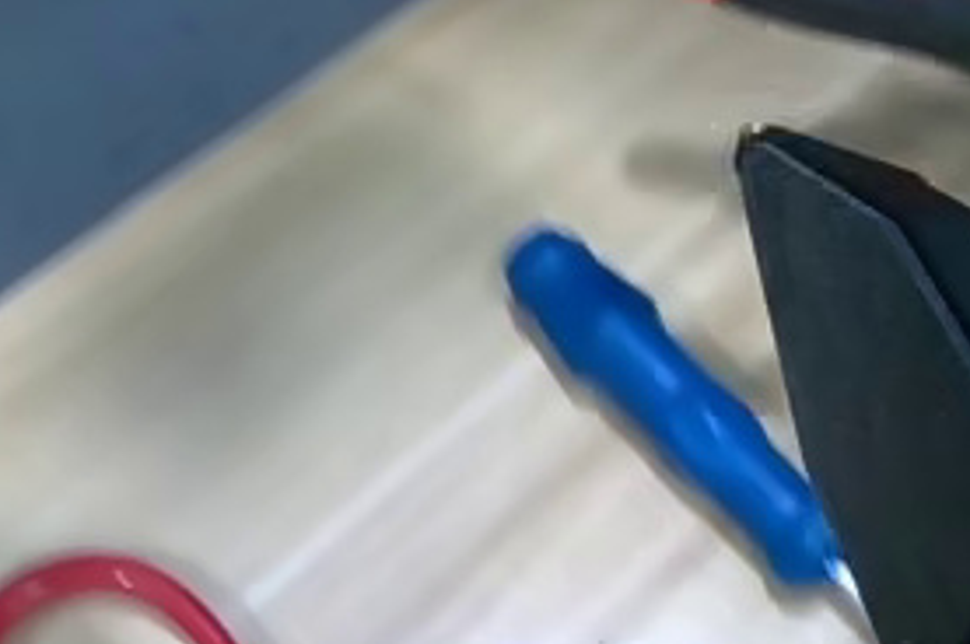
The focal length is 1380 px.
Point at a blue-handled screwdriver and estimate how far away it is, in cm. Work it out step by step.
Position in the image: (604, 327)
Opposite edges: (656, 450), (720, 385)
Apparent size = √((720 - 656)² + (450 - 385)²) = 91 px
Actual size ≈ 1.8 cm
Depth = focal length · actual size / apparent size = 1380 · 1.8 / 91 = 27.3 cm
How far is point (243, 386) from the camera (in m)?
0.304
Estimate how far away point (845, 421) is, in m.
0.110
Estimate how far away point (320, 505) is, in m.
0.283
